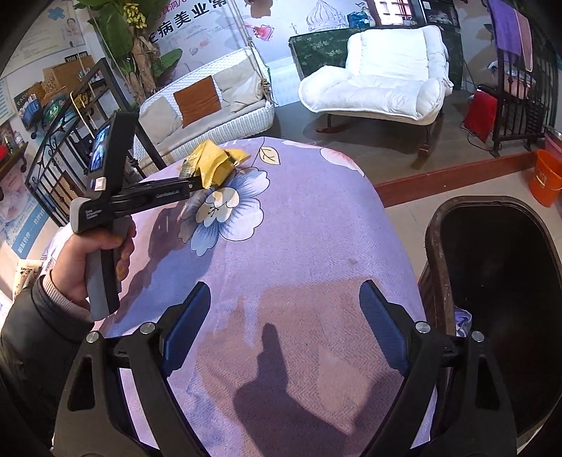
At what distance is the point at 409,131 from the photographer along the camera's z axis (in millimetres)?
1085

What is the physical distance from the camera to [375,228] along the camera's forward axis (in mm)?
174

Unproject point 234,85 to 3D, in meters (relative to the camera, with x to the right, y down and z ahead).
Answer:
(-0.379, -1.059, 1.331)

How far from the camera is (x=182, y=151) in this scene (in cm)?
121.8

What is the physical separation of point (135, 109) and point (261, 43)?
156.3 centimetres

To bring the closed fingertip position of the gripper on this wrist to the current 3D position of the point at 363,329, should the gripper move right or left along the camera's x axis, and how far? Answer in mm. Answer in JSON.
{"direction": "right", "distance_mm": 48}

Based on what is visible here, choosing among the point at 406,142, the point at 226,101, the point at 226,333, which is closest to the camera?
the point at 226,333

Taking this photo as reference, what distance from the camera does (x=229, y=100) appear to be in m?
1.334

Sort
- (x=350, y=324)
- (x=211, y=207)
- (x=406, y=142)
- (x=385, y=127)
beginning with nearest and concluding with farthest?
(x=350, y=324)
(x=211, y=207)
(x=406, y=142)
(x=385, y=127)

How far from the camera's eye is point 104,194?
13.4cm

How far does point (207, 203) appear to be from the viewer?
10.78 inches

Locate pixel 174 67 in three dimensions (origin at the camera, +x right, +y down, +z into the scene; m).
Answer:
(-1.254, -1.803, 1.697)

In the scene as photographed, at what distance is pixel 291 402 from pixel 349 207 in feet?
0.547

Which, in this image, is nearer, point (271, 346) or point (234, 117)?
point (271, 346)

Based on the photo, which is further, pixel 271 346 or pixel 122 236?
pixel 122 236

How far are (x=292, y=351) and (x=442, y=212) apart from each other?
0.210 m

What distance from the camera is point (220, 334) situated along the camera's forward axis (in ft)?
0.508

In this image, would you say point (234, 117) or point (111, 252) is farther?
point (234, 117)

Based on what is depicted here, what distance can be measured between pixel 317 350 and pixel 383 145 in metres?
1.205

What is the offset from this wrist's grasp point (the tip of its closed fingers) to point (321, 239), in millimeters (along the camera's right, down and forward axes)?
(30, -26, 52)

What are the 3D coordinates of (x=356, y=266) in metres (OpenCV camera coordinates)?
(0.053, 0.029, 0.153)

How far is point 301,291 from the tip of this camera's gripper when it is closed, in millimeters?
31

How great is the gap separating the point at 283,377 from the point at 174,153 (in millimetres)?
1442

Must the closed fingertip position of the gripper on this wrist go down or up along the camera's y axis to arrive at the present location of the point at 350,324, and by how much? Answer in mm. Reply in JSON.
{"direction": "down", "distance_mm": 26}

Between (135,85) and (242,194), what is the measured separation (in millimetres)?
2312

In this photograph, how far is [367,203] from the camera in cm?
19.8

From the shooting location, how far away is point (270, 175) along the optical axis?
26.2cm
